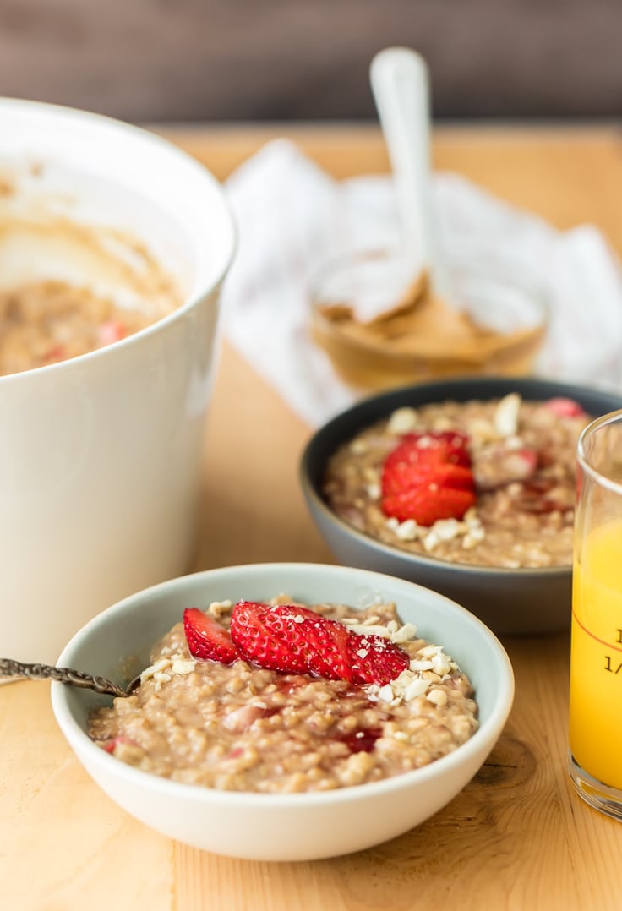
How much length does the white ceramic bowl located at column 285, row 810 have in inches?
Answer:
Physically, the white ceramic bowl located at column 285, row 810 is about 5.7 inches in length.
Measure longest side of the bowl rim located at column 280, row 799. (Unit: inches)
Answer:
The object referred to as the bowl rim located at column 280, row 799 is roughly 5.8 inches long.
How long is the oatmeal located at column 291, row 707 at its longest point in inches?
Answer:
At its longest, the oatmeal located at column 291, row 707 measures roughly 5.0 inches.
